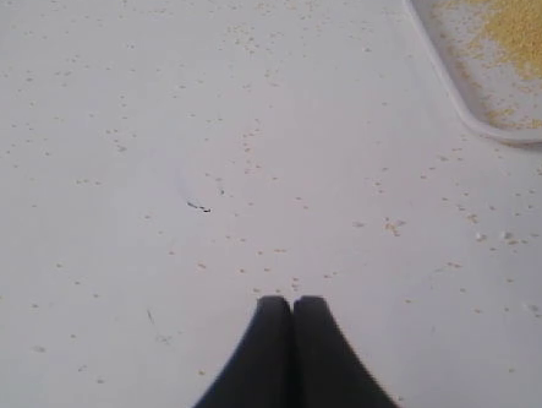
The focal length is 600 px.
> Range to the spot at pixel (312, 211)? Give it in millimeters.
324 mm
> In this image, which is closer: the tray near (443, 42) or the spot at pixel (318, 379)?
The spot at pixel (318, 379)
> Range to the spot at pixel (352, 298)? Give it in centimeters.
28.4 cm
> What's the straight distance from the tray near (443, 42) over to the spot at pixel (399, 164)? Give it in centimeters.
13.1 cm
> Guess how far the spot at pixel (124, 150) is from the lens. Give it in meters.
0.374 m
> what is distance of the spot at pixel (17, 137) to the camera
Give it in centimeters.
39.2 cm
